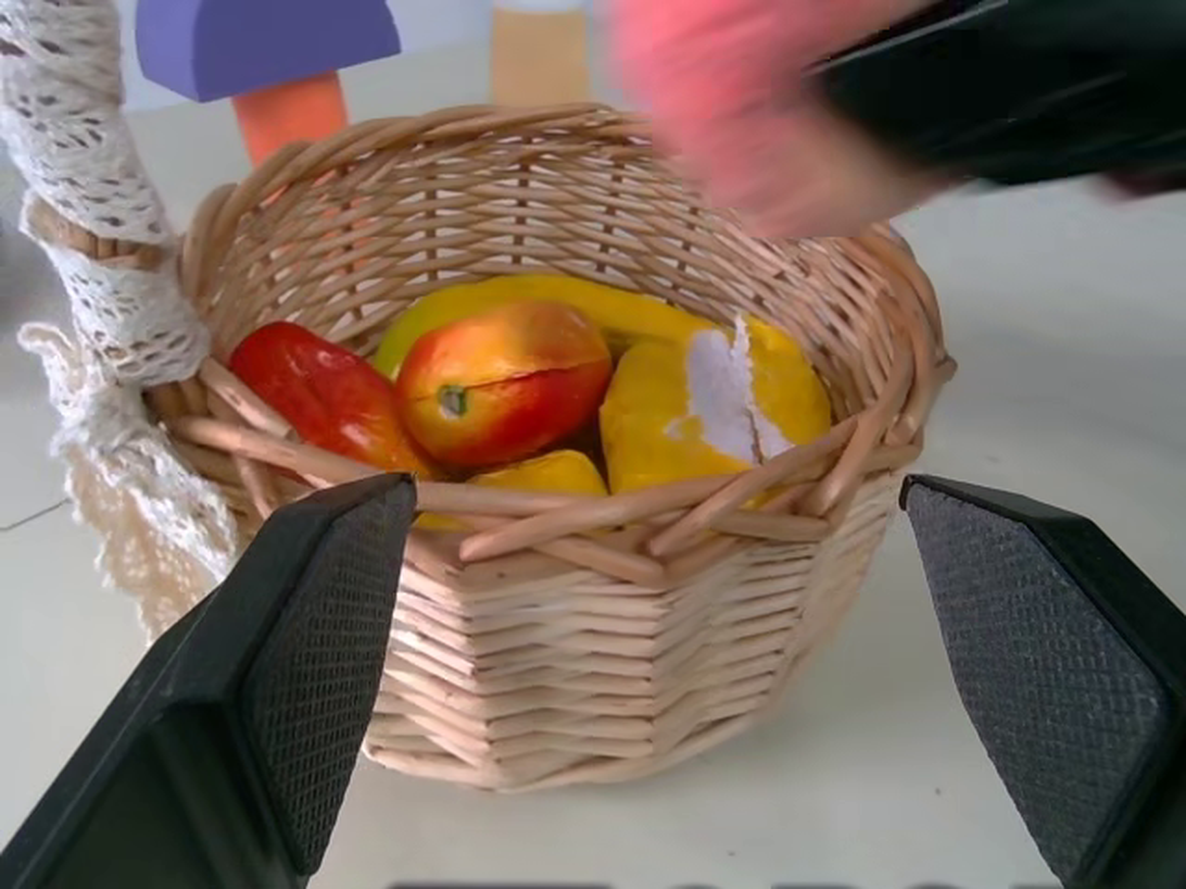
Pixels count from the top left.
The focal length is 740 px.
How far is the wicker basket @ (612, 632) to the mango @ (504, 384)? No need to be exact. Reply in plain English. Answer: Close to 9 centimetres.
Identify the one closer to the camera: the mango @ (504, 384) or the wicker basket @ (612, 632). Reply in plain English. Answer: It looks like the wicker basket is nearer.
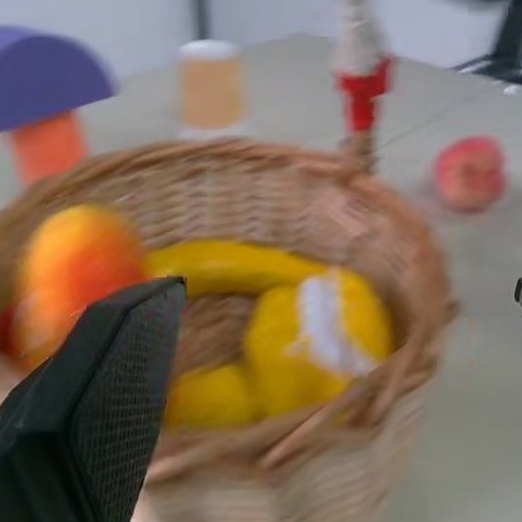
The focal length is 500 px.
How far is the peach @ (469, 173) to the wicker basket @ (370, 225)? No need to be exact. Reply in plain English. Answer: Close to 18 centimetres.
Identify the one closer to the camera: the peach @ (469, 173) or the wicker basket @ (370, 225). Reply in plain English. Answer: It looks like the wicker basket is nearer.
